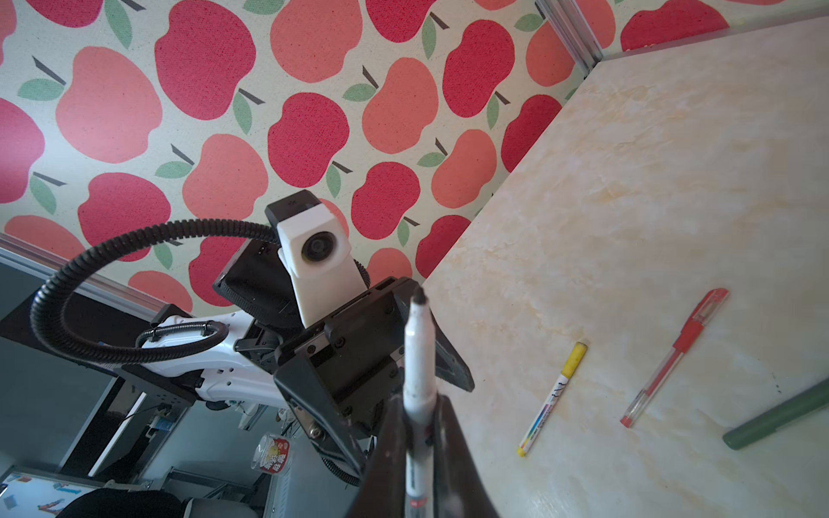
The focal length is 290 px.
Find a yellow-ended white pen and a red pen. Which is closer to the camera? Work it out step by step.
Yellow-ended white pen: pixel (580, 349), depth ≈ 33.9 cm
Red pen: pixel (706, 308), depth ≈ 27.5 cm
Depths: 27.5 < 33.9
Closer: red pen
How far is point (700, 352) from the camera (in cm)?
26.4
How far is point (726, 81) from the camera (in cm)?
37.8
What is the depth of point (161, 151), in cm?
55.0
